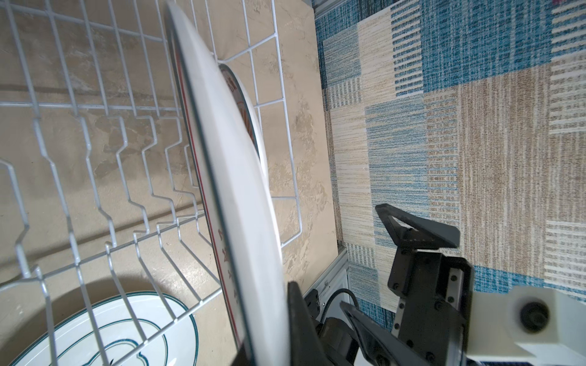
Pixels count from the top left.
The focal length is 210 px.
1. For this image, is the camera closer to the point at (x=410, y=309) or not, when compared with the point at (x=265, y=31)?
Yep.
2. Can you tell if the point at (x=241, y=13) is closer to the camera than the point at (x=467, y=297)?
Nope.
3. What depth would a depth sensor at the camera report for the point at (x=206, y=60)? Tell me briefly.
Around 6.2 cm.
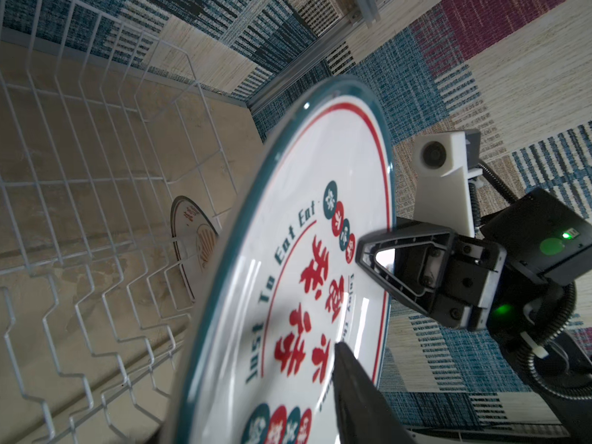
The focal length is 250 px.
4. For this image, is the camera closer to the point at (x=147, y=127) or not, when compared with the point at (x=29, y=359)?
Nope.
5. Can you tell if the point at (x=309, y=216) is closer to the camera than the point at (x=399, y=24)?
Yep.
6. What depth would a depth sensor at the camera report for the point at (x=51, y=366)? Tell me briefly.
Around 23.6 cm.
